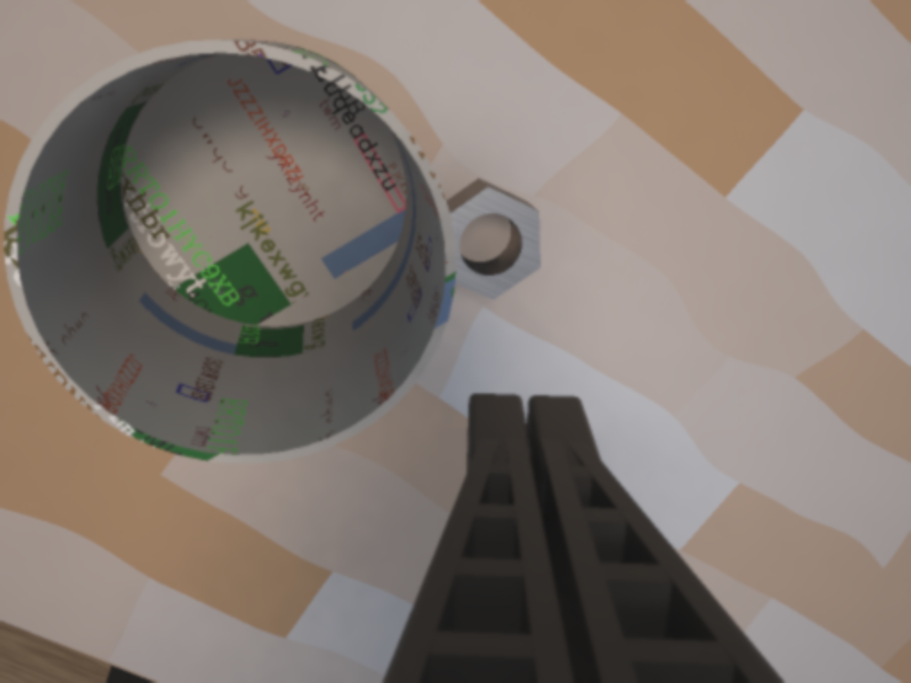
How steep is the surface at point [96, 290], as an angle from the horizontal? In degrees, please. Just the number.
89
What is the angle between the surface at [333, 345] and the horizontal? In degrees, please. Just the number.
89
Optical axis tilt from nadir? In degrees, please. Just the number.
23
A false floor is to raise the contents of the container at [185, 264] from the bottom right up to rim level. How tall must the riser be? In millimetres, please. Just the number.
84
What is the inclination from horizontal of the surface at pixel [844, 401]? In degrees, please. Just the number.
0
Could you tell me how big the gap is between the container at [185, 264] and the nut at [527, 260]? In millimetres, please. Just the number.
7
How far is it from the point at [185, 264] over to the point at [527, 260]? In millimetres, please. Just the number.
109
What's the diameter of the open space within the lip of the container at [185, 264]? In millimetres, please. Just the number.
88
